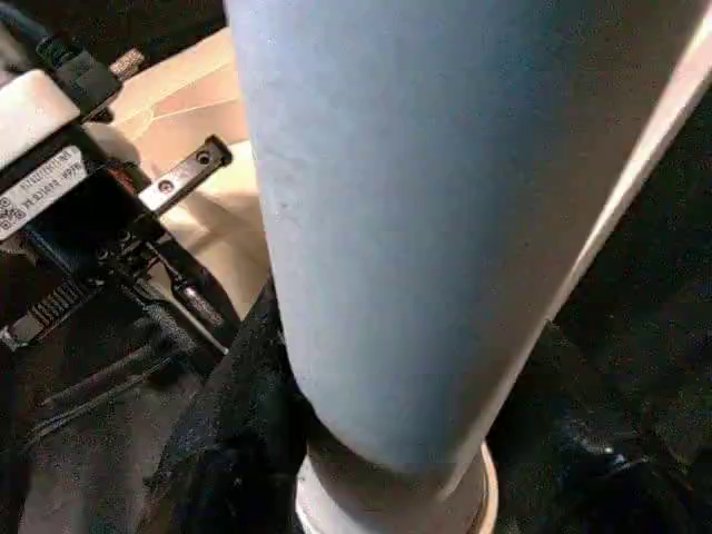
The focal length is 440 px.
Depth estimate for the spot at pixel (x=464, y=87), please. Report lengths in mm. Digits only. 38
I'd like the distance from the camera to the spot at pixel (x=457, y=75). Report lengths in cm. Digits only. 3.7
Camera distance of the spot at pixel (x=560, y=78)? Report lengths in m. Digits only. 0.037
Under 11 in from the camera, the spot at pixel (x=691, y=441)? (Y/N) Y
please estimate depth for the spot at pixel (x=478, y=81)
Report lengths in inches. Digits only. 1.5
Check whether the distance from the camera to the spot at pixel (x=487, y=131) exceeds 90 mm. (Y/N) N
